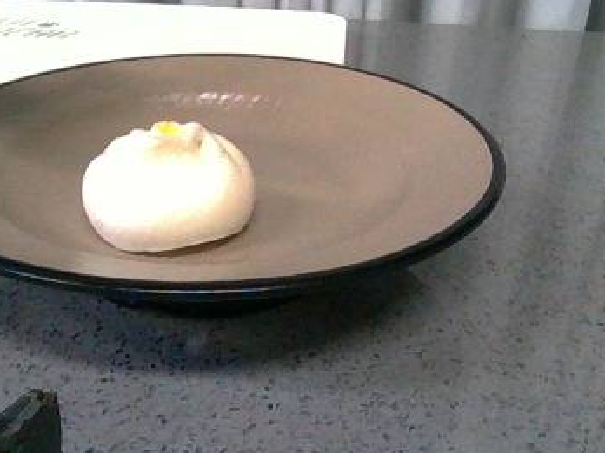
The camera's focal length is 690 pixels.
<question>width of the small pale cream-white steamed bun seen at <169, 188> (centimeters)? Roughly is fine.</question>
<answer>Around 6 centimeters</answer>
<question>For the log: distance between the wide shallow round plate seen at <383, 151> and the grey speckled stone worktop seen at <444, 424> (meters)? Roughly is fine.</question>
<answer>Around 0.13 meters</answer>
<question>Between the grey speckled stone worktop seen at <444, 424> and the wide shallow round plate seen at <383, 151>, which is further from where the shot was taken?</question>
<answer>The wide shallow round plate</answer>
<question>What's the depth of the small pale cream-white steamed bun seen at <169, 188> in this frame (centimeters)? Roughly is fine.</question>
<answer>Around 22 centimeters</answer>
